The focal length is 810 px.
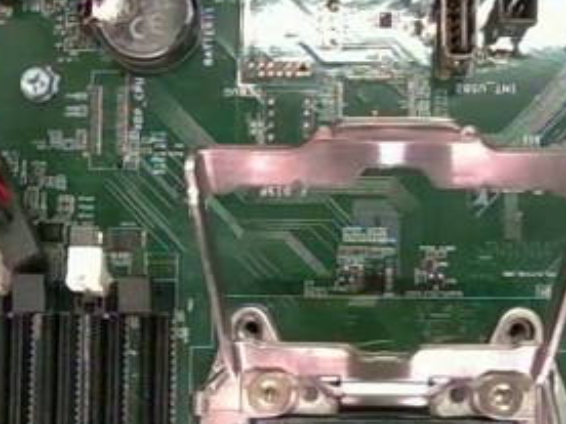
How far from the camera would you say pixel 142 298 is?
6.10 inches

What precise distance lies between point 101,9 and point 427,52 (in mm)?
70

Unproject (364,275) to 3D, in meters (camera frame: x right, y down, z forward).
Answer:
(0.017, 0.013, 0.169)

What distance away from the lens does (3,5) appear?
182 millimetres

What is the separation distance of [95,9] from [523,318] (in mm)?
110

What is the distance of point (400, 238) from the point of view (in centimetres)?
16.9

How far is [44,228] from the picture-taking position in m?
0.176

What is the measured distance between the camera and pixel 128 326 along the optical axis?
17.0cm

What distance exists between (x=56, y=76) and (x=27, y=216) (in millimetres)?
36

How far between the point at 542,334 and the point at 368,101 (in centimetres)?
6.1

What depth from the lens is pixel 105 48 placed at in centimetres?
17.5

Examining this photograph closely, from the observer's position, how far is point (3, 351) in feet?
0.565

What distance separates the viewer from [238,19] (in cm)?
17.7

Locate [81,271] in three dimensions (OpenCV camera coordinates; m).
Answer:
(-0.038, 0.011, 0.157)
